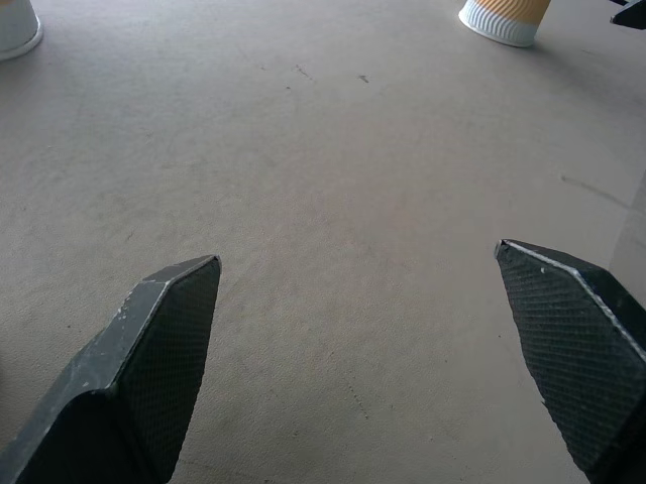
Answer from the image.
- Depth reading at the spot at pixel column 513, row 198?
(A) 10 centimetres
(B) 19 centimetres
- B
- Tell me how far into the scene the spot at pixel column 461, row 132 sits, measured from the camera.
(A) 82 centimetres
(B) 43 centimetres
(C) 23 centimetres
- C
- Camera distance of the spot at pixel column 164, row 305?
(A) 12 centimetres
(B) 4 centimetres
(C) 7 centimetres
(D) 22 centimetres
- C
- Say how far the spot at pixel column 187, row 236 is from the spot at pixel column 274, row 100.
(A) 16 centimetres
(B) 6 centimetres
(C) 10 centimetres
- C
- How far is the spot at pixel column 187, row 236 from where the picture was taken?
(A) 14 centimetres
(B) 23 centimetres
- A
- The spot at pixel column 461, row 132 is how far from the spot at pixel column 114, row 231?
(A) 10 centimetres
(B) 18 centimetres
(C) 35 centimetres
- B
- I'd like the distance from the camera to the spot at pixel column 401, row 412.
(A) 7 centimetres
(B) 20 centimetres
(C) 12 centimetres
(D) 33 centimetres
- C
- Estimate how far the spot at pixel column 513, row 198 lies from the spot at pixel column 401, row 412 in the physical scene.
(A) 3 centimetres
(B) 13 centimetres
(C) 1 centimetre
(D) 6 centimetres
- B
